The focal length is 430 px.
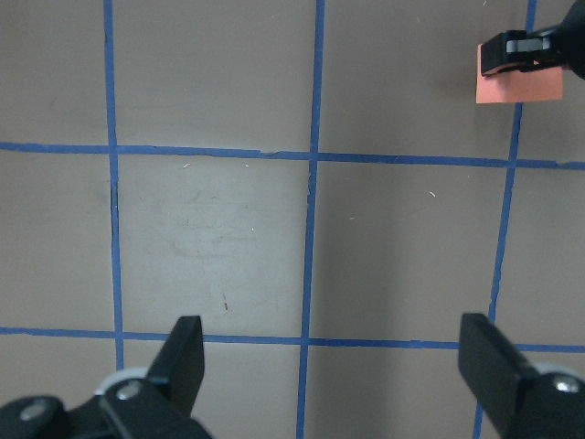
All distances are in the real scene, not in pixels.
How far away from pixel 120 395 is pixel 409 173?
46.4cm

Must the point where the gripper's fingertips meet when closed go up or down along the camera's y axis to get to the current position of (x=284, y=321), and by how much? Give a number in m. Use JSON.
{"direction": "down", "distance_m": 0.094}

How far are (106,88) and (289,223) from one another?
0.870 feet

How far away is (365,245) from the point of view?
1.744 feet

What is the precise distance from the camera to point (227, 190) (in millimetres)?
518

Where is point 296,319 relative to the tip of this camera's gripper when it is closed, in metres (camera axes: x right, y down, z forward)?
(-0.016, 0.091, 0.389)

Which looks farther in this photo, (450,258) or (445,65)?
(450,258)

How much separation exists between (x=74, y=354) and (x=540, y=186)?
62.6 centimetres

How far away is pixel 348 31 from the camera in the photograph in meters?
0.487

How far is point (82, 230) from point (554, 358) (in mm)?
627

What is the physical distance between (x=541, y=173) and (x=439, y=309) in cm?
20.9

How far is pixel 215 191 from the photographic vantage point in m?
0.518

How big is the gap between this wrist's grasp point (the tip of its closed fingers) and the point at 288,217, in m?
0.368

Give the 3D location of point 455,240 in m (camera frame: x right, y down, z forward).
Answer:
(0.193, 0.027, 0.531)

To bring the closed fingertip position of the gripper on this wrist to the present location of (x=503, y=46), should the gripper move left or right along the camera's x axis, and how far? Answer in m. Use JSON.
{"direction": "right", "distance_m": 0.161}

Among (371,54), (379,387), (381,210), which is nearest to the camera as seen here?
(371,54)

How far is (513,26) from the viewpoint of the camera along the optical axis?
0.488 metres

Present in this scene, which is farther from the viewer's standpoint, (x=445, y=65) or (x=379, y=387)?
(x=379, y=387)

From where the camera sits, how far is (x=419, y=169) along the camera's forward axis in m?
0.515

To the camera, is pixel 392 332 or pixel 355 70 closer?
pixel 355 70

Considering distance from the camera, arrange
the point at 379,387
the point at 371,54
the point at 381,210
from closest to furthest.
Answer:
1. the point at 371,54
2. the point at 381,210
3. the point at 379,387

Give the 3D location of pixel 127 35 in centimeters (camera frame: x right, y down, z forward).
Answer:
(-19.6, -20.8, 48.5)

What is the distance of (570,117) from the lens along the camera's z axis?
50.6 cm

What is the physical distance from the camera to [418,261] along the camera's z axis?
53.5 centimetres

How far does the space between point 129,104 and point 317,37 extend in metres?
0.232

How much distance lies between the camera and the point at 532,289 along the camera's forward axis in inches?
21.42

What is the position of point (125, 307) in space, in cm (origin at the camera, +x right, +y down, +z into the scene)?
(-22.2, 11.4, 54.3)
